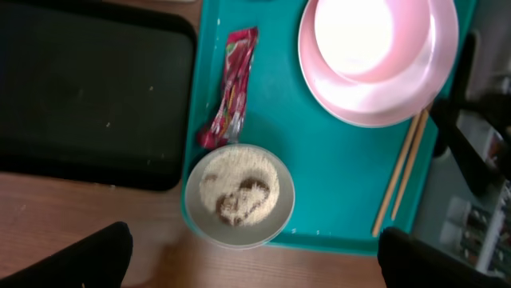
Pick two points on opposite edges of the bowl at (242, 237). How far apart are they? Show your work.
Actual size ~ 12.2 cm
Edges: (184, 196), (294, 196)
Size in the image = 294 - 184 = 110 px
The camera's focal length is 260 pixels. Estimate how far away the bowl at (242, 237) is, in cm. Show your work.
Depth = focal length * actual size / size in the image = 260 * 12.2 / 110 = 28.8 cm
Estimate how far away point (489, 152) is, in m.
0.267
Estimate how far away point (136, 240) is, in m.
0.334
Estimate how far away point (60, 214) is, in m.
0.322
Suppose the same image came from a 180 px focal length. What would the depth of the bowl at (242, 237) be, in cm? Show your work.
Depth = focal length * actual size / size in the image = 180 * 12.2 / 110 = 20.0 cm
